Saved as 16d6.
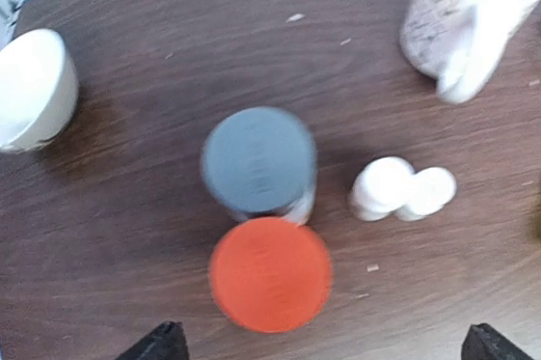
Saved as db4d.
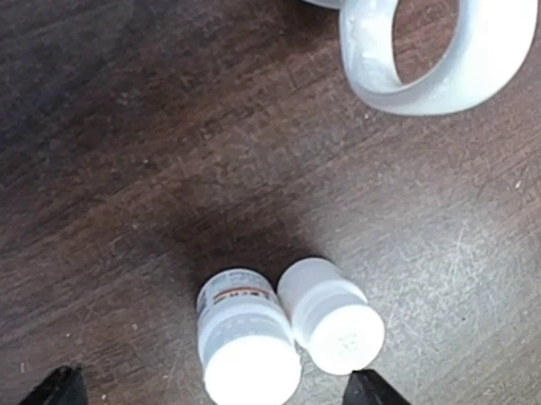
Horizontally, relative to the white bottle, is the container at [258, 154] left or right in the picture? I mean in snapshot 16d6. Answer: Left.
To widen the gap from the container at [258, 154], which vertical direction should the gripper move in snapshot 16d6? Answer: Down.
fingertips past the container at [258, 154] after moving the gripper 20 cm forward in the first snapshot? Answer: Yes.
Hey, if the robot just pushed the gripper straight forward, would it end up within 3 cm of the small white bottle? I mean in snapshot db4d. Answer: Yes.
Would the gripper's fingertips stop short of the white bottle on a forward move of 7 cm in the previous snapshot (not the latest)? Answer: Yes.
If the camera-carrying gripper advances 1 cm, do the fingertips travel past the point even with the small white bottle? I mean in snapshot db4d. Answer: No.
